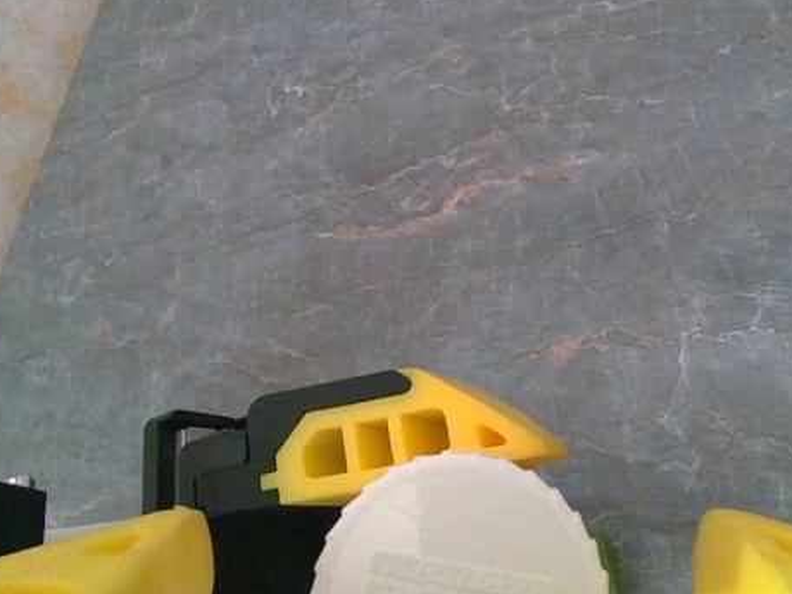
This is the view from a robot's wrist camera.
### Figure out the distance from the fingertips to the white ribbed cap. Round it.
about 1 cm

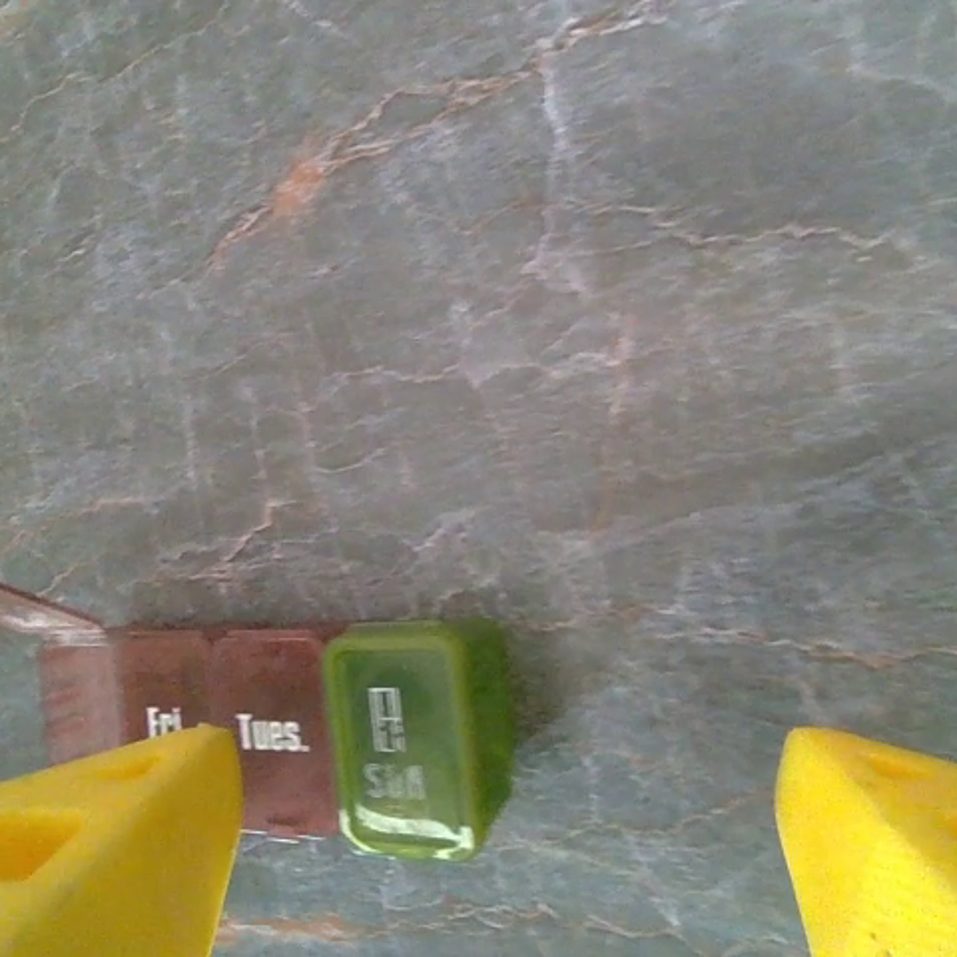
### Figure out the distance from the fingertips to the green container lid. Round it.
about 5 cm

